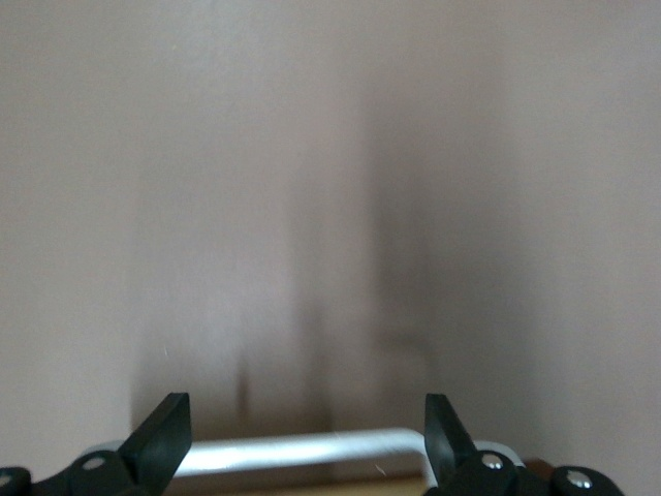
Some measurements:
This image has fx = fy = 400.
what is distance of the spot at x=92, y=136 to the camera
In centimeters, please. 35.6 centimeters
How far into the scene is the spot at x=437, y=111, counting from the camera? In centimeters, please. 37.9 centimeters
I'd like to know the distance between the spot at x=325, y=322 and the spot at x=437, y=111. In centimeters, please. 22.5 centimeters
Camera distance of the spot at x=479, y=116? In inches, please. 15.0 inches
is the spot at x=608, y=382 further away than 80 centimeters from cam no
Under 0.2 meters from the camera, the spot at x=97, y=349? no
